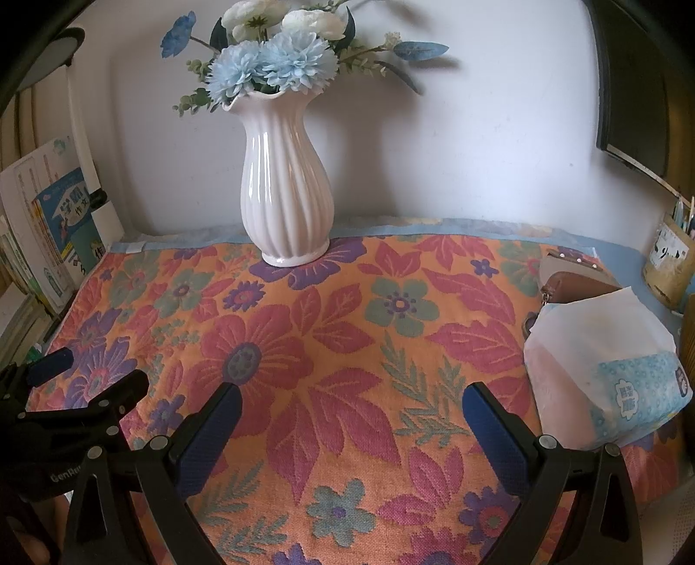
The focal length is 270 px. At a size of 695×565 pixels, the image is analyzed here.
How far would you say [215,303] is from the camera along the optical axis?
9.00 inches

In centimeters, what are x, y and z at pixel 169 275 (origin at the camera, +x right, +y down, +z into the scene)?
(-21.9, -3.9, 26.8)

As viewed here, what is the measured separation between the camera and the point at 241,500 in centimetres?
10.8

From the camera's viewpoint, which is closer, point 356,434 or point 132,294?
point 356,434

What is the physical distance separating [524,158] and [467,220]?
5.05 inches

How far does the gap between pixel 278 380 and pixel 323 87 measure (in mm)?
220

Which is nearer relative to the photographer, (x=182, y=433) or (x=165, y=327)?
(x=182, y=433)

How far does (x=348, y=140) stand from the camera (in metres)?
0.283

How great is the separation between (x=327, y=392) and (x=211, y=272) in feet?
0.648

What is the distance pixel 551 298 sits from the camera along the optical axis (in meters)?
0.172

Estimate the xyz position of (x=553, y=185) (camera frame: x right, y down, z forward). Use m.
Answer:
(0.296, -0.177, 0.277)

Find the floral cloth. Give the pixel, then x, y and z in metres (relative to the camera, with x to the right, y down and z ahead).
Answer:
(347, 347), at (-0.002, 0.028, 0.184)

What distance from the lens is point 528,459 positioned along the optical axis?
0.055 meters

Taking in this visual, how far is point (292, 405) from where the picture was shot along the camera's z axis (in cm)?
15.3

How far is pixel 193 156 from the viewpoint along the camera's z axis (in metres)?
0.293

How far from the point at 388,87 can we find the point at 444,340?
0.284m

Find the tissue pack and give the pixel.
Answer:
[608, 370]

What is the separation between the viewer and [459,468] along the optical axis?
0.117 m

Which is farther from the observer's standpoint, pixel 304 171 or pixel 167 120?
pixel 167 120

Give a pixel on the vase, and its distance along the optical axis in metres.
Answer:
(286,191), 0.204 metres
